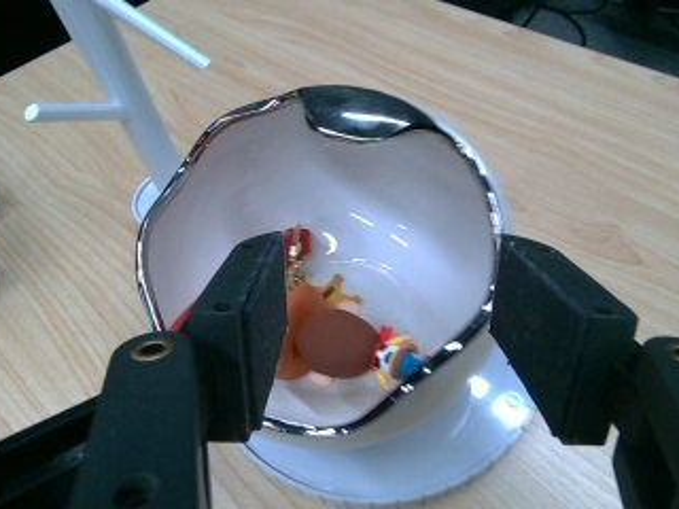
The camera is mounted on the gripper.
<question>In three-dimensional space, how far apart are the figures at pixel (329, 344) and pixel (563, 158)?
A: 37.4 centimetres
B: 21.0 centimetres</question>
<answer>B: 21.0 centimetres</answer>
<question>Quick one: depth of pixel (580, 111)?
A: 31.3 centimetres
B: 19.1 centimetres</question>
<answer>A: 31.3 centimetres</answer>
<question>Distance of the bowl at pixel (382, 181) relative to pixel (374, 423)?
A: 10.4 centimetres
B: 5.2 centimetres
C: 7.3 centimetres
D: 14.6 centimetres</question>
<answer>A: 10.4 centimetres</answer>
<question>Is pixel (215, 312) further away from the camera than the figures at pixel (329, 344)?
A: No
B: Yes</question>
<answer>A: No</answer>
<question>Which object, the bowl at pixel (382, 181) or pixel (374, 423), has more distance to the camera?
A: pixel (374, 423)
B: the bowl at pixel (382, 181)</question>
<answer>B: the bowl at pixel (382, 181)</answer>
<question>What's the range from the camera to pixel (605, 217)?
A: 47.2 centimetres
B: 25.9 centimetres
C: 86.0 centimetres
D: 14.2 centimetres</question>
<answer>B: 25.9 centimetres</answer>
